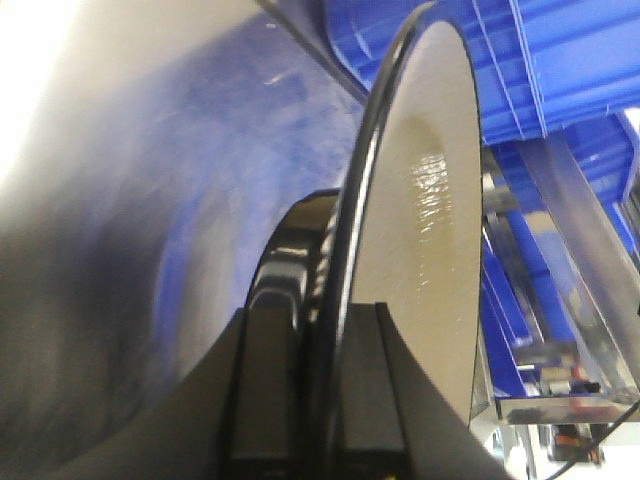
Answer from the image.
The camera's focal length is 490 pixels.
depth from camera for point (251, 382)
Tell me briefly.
Estimated at 8.5 cm.

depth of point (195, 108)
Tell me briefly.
Estimated at 29.8 cm.

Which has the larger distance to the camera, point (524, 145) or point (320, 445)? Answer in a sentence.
Point (524, 145) is further away.

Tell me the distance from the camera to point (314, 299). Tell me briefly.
9.6 cm from the camera.

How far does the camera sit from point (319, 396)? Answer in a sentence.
The camera is 8.4 cm from point (319, 396).

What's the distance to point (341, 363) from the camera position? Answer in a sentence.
I'd say 8.8 cm.

